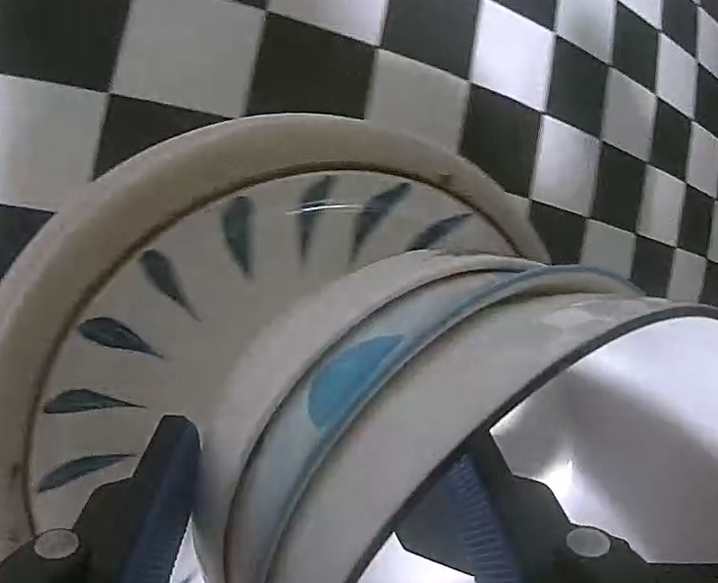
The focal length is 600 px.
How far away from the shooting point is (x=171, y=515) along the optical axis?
0.331 feet

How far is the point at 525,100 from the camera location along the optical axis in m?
0.240

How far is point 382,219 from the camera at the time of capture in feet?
0.583

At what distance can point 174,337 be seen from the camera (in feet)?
0.533

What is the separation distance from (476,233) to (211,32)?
106 millimetres

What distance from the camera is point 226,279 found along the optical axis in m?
0.166

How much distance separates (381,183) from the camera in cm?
16.5

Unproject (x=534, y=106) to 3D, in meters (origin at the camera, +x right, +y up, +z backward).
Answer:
(0.077, 0.080, -0.244)

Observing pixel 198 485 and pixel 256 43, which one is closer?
pixel 198 485

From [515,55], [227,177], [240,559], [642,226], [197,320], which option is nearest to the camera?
[240,559]

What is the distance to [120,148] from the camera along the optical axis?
0.167 m

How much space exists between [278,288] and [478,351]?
9.1 cm

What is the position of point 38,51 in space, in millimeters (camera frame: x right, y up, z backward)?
(-95, 71, -149)

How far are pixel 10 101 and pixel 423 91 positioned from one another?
0.145 m

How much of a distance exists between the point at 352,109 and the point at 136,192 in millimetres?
96

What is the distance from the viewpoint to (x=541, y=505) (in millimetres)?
94

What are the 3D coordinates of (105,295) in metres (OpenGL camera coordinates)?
(-0.060, -0.001, -0.132)

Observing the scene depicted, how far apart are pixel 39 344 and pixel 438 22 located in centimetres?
18.1

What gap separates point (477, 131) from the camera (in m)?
0.231

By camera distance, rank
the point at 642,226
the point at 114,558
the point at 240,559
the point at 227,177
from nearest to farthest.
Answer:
the point at 114,558 → the point at 240,559 → the point at 227,177 → the point at 642,226

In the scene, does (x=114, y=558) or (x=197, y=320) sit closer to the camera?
(x=114, y=558)

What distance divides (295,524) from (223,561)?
0.083ft

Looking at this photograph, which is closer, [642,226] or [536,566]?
[536,566]
